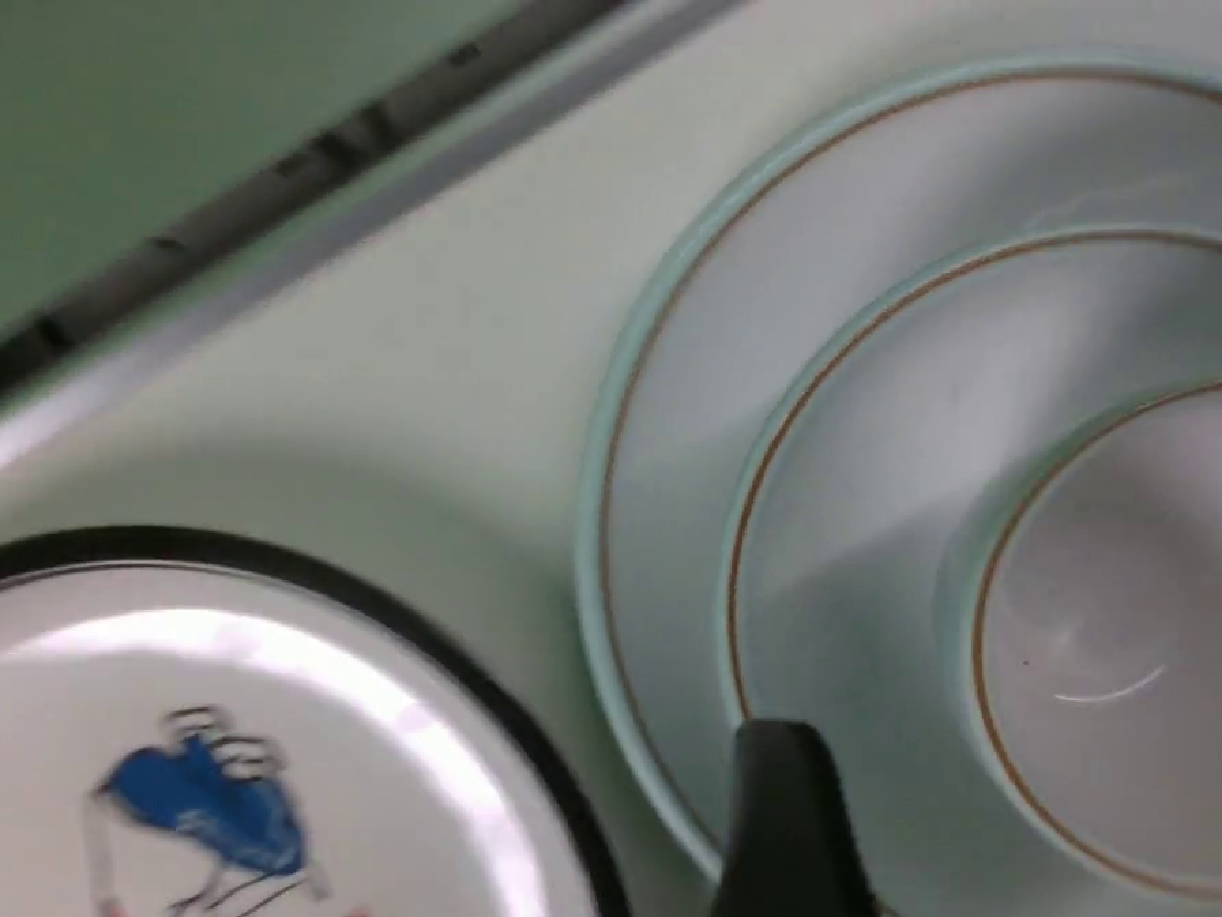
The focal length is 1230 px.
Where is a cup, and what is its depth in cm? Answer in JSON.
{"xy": [1180, 598], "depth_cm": 23.9}
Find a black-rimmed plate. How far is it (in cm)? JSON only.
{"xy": [240, 816], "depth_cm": 25.0}
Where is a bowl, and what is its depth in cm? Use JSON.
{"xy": [842, 587], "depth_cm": 23.8}
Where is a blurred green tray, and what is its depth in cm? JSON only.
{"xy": [36, 232], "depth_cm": 24.0}
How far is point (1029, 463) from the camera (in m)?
0.239
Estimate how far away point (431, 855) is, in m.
0.249
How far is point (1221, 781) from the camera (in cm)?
23.8
